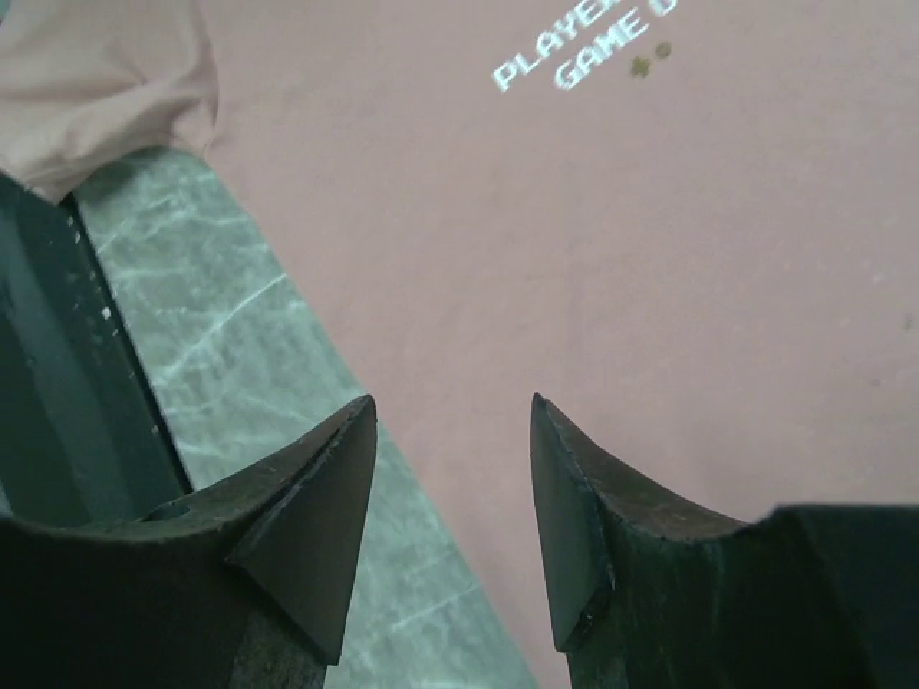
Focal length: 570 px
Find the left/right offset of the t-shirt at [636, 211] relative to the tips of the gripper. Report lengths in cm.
9.0cm right

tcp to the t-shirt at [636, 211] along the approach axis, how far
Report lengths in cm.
16.0cm

